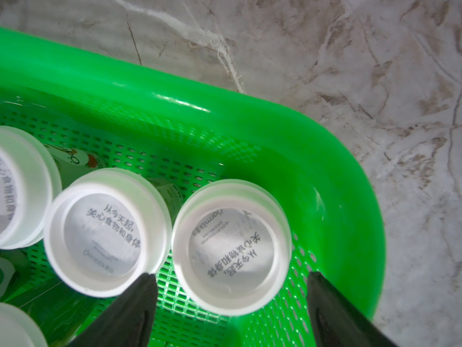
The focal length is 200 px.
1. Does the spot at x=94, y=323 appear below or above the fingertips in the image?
In the image, the spot at x=94, y=323 is below the fingertips.
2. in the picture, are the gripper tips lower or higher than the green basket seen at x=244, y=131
The gripper tips are lower in the picture.
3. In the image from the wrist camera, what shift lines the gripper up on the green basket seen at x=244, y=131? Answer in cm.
Go 0.5 centimetres right and 6.3 centimetres up.
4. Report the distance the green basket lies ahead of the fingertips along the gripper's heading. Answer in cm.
About 2.3 centimetres along the axis.
